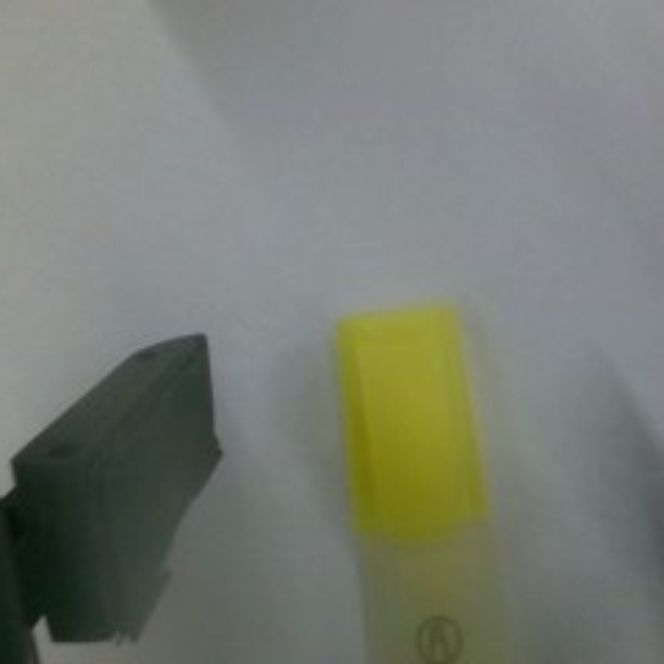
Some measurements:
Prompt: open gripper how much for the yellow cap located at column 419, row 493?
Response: About 24 millimeters.

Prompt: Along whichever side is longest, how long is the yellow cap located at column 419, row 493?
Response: About 41 millimeters.

